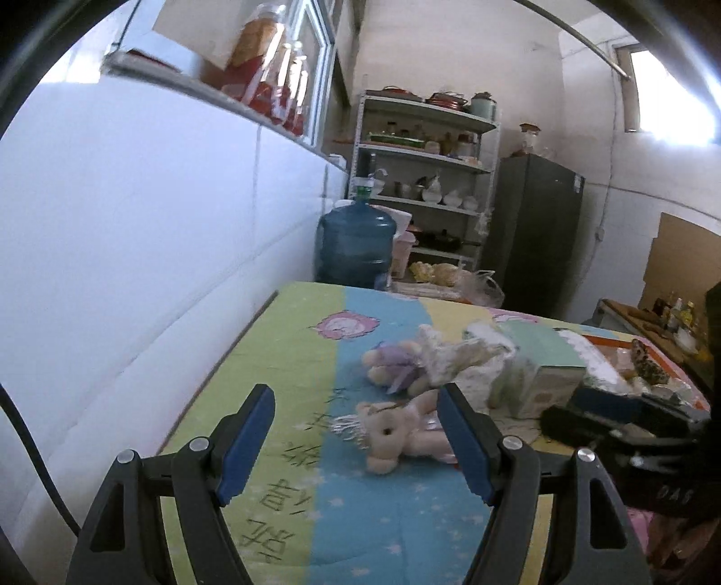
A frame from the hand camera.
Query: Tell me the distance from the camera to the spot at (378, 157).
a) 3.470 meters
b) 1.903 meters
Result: b)
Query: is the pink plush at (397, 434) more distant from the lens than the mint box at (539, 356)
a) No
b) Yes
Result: a)
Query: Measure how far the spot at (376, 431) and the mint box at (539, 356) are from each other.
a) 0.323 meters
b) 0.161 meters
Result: b)
